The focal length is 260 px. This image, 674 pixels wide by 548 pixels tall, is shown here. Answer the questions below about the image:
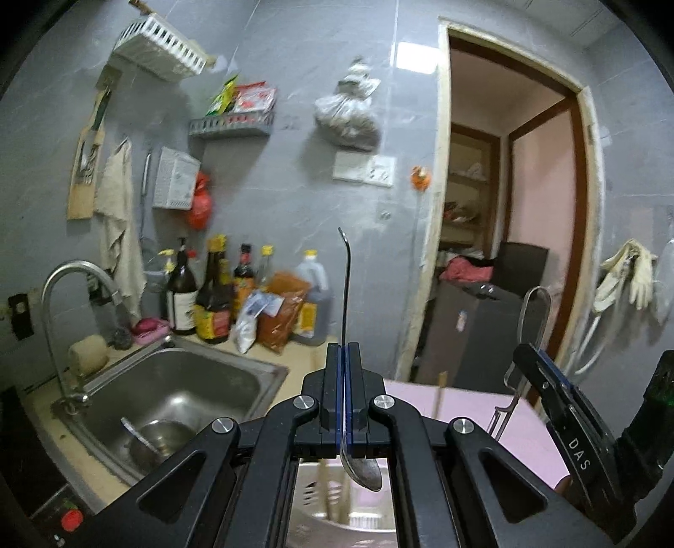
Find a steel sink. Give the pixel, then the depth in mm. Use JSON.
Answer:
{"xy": [177, 396], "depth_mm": 522}

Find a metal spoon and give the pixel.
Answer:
(346, 295)

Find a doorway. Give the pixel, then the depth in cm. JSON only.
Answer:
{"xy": [510, 211], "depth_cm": 156.6}

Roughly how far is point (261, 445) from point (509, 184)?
2.145 meters

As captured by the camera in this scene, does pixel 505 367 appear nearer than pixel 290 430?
No

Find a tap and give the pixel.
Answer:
[46, 306]

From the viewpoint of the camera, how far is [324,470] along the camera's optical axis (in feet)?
0.642

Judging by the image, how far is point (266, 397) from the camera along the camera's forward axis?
1.466 feet

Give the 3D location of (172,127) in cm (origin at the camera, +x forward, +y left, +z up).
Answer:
(51.7, 46.9, 44.2)

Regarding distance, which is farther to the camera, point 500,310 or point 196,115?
point 500,310

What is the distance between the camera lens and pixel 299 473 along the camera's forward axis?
0.192 m

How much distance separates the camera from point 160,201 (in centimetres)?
53.4

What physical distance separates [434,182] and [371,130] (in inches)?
9.23

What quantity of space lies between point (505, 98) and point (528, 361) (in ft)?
7.170

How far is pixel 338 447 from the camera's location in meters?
0.065

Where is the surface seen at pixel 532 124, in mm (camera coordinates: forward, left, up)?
(1120, -1314, 1084)

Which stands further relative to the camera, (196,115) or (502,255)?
(502,255)

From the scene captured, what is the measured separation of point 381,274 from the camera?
2.400 feet

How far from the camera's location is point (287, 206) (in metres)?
0.718

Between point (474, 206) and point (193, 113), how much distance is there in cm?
201.2

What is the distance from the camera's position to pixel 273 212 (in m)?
0.726
